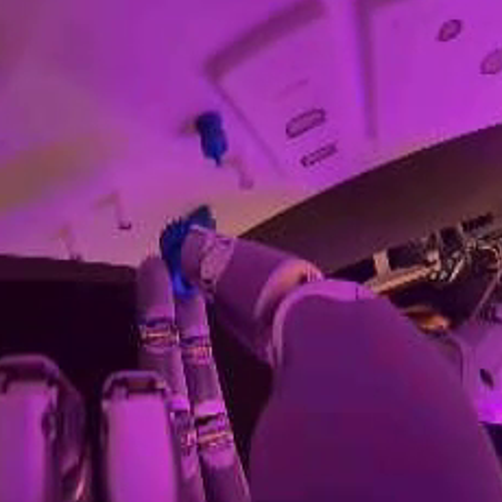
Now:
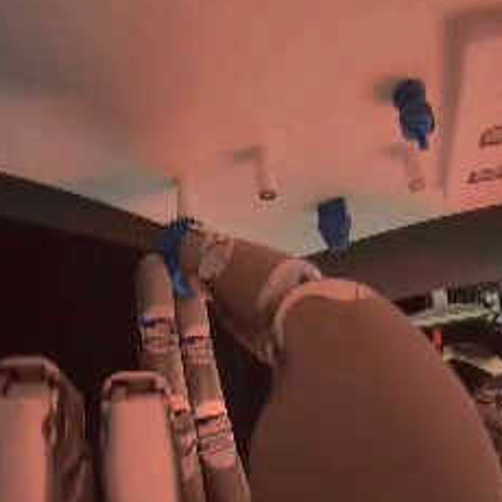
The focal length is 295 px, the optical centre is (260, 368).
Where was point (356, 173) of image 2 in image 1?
[203, 186]
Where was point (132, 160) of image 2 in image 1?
[30, 224]
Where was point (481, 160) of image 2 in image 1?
[300, 147]
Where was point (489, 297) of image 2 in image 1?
[431, 256]
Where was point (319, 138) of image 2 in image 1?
[157, 174]
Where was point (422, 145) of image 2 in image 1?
[218, 162]
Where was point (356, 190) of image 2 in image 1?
[212, 197]
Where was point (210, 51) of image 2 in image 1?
[55, 153]
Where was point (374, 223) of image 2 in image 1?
[247, 216]
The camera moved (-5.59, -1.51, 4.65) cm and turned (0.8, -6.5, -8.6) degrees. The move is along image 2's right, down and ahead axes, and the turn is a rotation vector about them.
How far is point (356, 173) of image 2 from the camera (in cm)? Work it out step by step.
In image 1: (203, 186)
Lens distortion: too large to triangulate
Estimated depth: about 14.5 cm
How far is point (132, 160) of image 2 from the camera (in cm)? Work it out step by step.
In image 1: (30, 224)
Lens distortion: too large to triangulate
Estimated depth: about 10.8 cm
